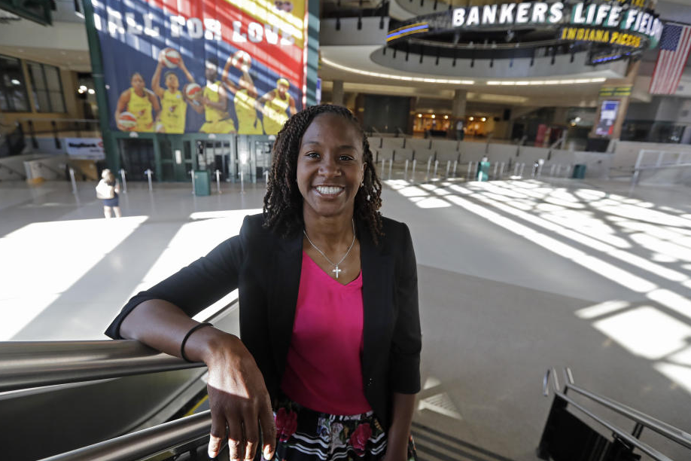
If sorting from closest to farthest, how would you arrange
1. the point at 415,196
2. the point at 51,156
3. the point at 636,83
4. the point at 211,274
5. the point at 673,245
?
the point at 211,274, the point at 673,245, the point at 415,196, the point at 51,156, the point at 636,83

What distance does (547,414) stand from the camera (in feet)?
11.7

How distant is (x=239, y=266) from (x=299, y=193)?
0.46 m

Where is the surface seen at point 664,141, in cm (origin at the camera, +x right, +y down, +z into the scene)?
(2231, -619, 2485)

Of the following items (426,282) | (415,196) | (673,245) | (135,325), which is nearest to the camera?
(135,325)

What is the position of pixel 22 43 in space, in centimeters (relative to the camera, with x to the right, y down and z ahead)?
(-1376, -797, 1466)

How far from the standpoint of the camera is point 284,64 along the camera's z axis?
13.2m

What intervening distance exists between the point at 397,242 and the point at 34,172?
17.3 meters

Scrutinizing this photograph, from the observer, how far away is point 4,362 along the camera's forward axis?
653 mm

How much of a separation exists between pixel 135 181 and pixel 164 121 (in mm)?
2777

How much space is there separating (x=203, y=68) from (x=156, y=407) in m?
12.2

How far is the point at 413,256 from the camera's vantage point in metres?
1.55

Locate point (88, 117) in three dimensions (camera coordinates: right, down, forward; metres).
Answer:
(-18.55, -8.11, 24.85)

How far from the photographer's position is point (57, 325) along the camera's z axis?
4.36 meters

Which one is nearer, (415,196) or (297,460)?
(297,460)

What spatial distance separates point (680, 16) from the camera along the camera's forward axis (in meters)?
19.7

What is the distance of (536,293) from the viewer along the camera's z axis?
587cm

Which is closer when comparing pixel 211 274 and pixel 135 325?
pixel 135 325

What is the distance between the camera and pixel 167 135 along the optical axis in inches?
525

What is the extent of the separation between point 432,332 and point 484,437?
152cm

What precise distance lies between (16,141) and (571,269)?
22197 mm

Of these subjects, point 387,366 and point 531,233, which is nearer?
point 387,366

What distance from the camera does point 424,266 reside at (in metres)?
6.68
